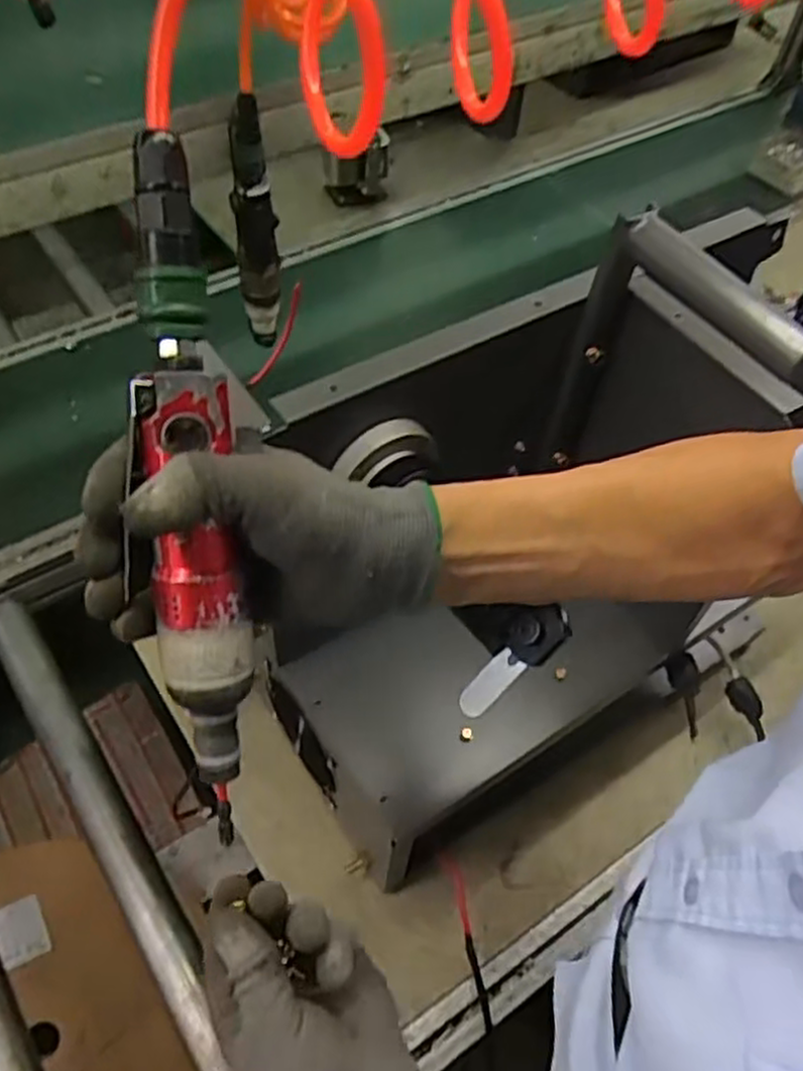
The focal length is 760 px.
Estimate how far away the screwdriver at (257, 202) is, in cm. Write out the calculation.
Opposite edges: (240, 90), (269, 346)
Real span parallel to the image plane ~ 25.4 cm
Span in the image = sqrt((269 - 240)**2 + (346 - 90)**2) = 258 px
Distance = focal length * real span / span in the image = 760 * 25.4 / 258 = 74.8 cm
